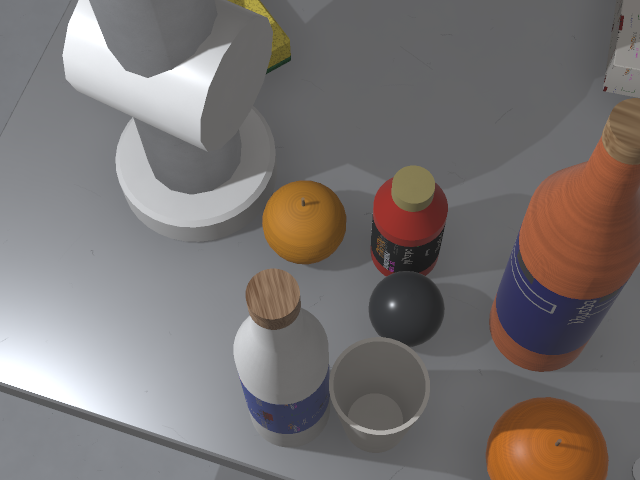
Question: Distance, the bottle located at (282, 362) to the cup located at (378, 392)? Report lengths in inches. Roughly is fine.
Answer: 7

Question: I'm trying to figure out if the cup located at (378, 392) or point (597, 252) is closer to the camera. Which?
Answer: point (597, 252)

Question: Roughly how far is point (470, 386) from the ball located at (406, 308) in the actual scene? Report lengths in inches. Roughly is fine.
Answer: 3

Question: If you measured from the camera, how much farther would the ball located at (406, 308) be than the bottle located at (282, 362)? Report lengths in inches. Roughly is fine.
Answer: 5

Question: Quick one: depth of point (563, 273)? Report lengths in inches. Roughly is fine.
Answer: 25

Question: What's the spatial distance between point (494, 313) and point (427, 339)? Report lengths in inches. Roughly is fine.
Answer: 2

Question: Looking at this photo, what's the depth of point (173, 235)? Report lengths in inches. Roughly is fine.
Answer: 33

